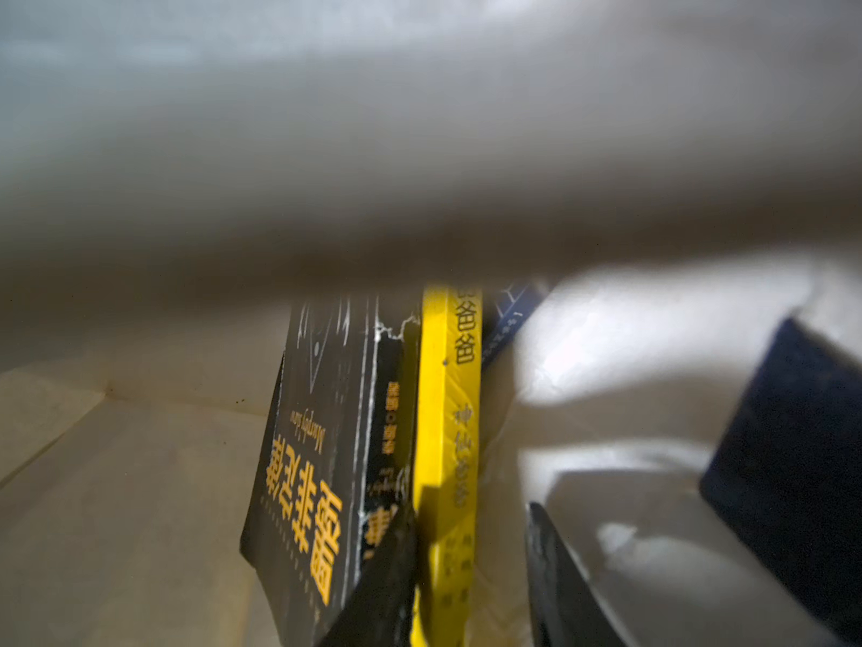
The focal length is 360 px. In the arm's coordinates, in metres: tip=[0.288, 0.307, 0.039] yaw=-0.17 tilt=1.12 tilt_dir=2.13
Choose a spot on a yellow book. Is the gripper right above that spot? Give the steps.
Yellow book: at (447, 425)
Spot straight below the gripper: (462, 522)
Error right in the image ≈ 0.001 m
Error up in the image ≈ 0.023 m
Image right, in the arm's axes = (cos(yaw), sin(yaw)) = (cos(-0.17), sin(-0.17)) = (0.986, -0.169)
Image up, in the arm's axes = (-sin(yaw), cos(yaw)) = (0.169, 0.986)
Move = error right × image right + error up × image up = 0.001 × (0.986, -0.169) + 0.023 × (0.169, 0.986) = (0.005, 0.023) m
Goal = tip + move = (0.288, 0.307) + (0.005, 0.023) = (0.293, 0.330) m
Length of the move = √(0.005² + 0.023²) = 0.024 m
Lined up (within 0.02 m)? 0.024 ≥ 0.02, so no
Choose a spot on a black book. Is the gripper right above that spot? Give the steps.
Black book: at (313, 448)
Spot straight below the gripper: (462, 522)
Error right in the image ≈ -0.064 m
Error up in the image ≈ 0.014 m
Image right, in the arm's axes = (cos(yaw), sin(yaw)) = (cos(-0.17), sin(-0.17)) = (0.986, -0.169)
Image up, in the arm's axes = (-sin(yaw), cos(yaw)) = (0.169, 0.986)
Move = error right × image right + error up × image up = -0.064 × (0.986, -0.169) + 0.014 × (0.169, 0.986) = (-0.061, 0.025) m
Goal = tip + move = (0.288, 0.307) + (-0.061, 0.025) = (0.227, 0.332) m
Length of the move = √((-0.061)² + 0.025²) = 0.066 m
Lined up (within 0.02 m)? 0.066 ≥ 0.02, so no
